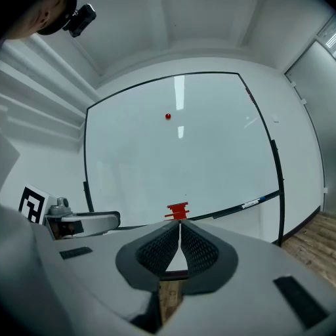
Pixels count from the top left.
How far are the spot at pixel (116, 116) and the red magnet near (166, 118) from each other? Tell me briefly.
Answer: Roughly 332 mm in a straight line.
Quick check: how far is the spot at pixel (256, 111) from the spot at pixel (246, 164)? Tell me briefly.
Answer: I'd say 372 mm.
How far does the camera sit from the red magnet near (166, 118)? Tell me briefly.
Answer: Close to 510 mm.
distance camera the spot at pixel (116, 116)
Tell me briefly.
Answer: I'd estimate 568 mm.
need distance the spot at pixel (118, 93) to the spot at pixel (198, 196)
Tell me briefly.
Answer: Somewhere around 856 mm.
